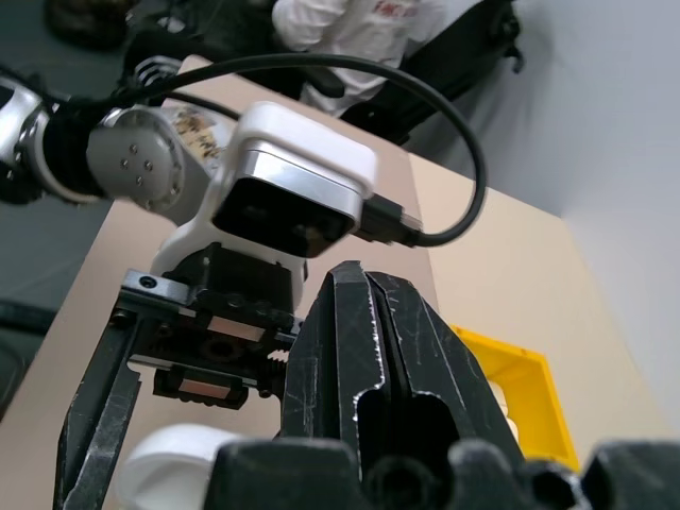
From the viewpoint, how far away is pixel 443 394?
0.197 feet

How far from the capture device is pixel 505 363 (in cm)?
43.7

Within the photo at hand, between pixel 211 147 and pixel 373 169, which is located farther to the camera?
pixel 211 147

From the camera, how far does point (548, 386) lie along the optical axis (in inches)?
16.77

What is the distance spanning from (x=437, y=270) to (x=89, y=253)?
41.1 centimetres

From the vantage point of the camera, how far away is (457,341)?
0.232ft

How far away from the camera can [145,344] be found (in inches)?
5.64

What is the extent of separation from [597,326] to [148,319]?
73.9cm

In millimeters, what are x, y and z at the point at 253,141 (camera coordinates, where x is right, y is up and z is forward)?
(-25, 34, 128)

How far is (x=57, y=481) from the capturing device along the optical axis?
10.1 centimetres

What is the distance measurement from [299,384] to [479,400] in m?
0.03

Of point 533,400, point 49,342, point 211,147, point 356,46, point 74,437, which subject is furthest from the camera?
point 356,46

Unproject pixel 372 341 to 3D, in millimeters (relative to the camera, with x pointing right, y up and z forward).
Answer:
(6, -13, 65)

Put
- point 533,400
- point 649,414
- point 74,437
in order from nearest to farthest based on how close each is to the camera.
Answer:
point 74,437, point 533,400, point 649,414

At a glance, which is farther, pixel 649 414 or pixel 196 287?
pixel 649 414

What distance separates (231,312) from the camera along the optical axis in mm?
144

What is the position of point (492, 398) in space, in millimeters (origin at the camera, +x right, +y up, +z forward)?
(24, -22, 63)

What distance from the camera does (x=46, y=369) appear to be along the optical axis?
29.8 cm

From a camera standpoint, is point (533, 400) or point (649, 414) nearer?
point (533, 400)

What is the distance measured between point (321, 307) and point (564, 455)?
41.9 centimetres

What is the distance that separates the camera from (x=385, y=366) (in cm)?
6.2

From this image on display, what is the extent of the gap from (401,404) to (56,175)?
0.27m
